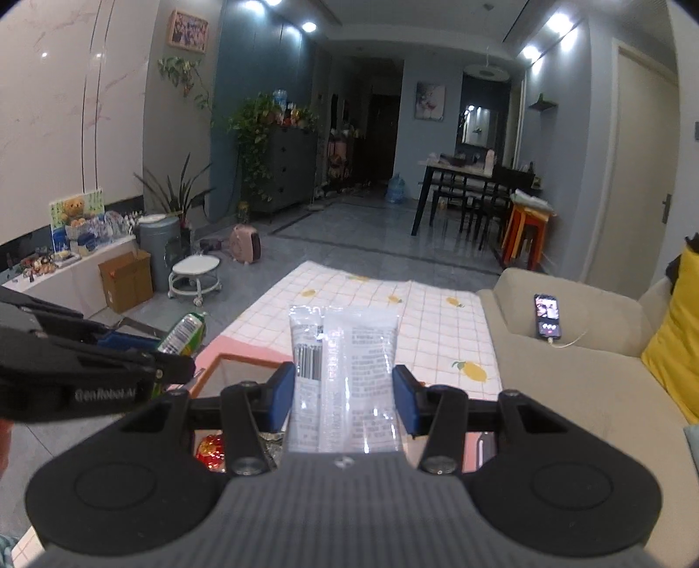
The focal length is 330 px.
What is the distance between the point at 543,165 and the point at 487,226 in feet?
2.959

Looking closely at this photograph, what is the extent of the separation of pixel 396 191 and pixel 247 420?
16.028 feet

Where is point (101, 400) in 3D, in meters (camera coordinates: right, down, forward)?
(-0.101, 0.044, 0.102)

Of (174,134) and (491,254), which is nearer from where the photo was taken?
(174,134)

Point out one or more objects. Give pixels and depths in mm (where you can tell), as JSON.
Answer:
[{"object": "clear white snack packet", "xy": [345, 376]}, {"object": "lemon-print counter", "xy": [437, 319], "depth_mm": 815}]

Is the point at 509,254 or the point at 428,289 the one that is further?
the point at 509,254

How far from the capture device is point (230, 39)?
2048 mm

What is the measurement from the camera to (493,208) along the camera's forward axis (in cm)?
297.9

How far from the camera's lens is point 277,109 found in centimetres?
273.2

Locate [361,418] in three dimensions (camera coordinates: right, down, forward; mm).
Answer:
(7, 50, 125)

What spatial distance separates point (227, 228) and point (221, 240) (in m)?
0.333

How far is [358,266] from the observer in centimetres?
228.0

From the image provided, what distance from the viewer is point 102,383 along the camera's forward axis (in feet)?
0.340

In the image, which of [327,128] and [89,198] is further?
[327,128]

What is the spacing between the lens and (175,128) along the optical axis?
188.5 cm

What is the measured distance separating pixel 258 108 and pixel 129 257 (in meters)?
1.879

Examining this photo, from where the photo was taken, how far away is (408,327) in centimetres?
77.2

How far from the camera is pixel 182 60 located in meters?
1.674
